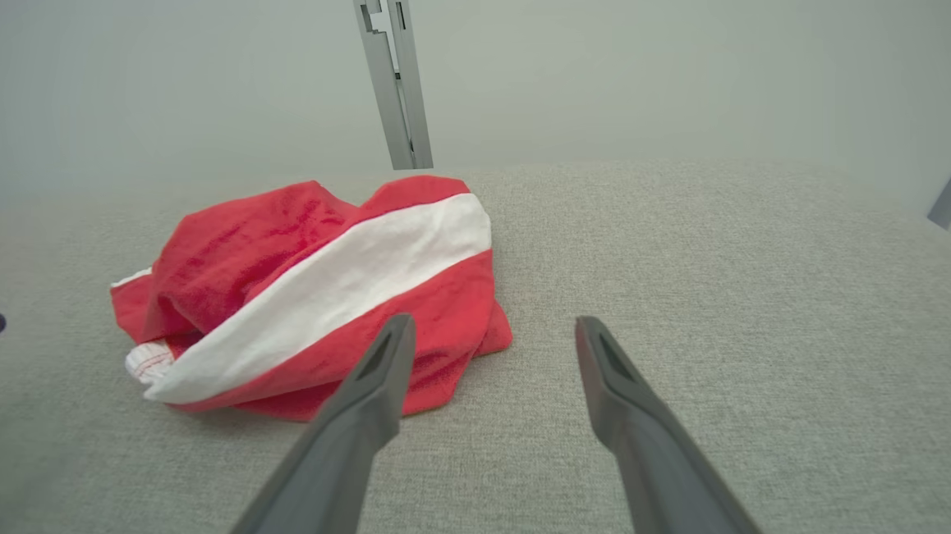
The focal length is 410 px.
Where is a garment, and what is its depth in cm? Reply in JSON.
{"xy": [270, 292], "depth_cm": 15.6}
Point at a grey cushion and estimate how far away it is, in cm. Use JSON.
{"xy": [803, 312], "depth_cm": 21.8}
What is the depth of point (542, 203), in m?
0.33
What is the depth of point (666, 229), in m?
0.29
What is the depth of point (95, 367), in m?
0.22
